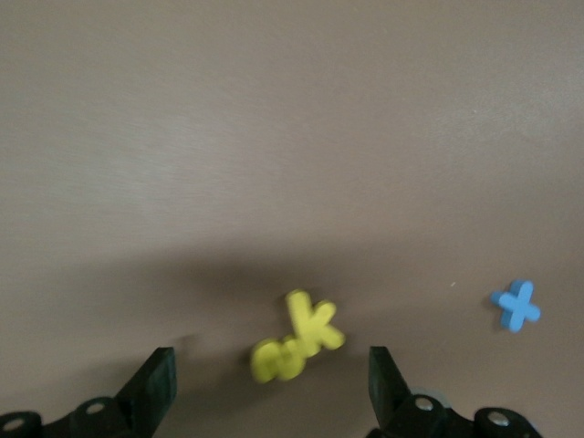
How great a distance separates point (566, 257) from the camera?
0.223 m

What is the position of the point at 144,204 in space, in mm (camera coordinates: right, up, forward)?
(-71, 9, 167)

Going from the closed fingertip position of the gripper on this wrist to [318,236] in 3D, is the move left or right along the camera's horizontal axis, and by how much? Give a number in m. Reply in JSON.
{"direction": "right", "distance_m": 0.022}

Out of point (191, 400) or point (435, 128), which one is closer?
point (191, 400)

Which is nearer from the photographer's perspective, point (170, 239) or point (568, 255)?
point (170, 239)

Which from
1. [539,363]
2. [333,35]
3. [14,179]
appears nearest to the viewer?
[14,179]

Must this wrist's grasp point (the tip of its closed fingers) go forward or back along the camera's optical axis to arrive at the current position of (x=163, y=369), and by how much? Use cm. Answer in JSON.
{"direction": "back", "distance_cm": 2.5}

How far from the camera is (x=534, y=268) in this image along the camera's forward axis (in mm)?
218

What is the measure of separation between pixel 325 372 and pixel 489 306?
0.107 metres

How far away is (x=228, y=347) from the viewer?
17.6 centimetres

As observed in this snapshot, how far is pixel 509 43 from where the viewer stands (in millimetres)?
212

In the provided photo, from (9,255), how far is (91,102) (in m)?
0.077

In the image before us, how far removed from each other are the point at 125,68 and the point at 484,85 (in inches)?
7.80

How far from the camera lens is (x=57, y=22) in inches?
6.26

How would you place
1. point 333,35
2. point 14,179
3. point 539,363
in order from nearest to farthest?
point 14,179
point 333,35
point 539,363

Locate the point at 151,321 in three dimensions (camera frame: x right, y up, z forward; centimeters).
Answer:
(-6.8, -4.7, 16.8)

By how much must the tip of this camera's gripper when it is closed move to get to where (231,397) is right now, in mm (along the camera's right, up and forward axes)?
(-22, -26, 13)

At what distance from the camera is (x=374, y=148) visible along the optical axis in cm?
19.3

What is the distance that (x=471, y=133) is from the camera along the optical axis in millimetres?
207

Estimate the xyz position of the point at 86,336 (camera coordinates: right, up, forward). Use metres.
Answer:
(-0.096, -0.052, 0.162)

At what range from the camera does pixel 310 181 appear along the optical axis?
7.30 inches

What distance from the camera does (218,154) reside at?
17.5 cm

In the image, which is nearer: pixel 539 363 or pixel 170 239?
pixel 170 239

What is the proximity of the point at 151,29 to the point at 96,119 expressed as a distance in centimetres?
5.1

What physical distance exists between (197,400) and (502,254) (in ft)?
0.625

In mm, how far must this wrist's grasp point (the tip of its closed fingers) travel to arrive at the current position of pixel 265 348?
11

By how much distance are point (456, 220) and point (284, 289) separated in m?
0.108
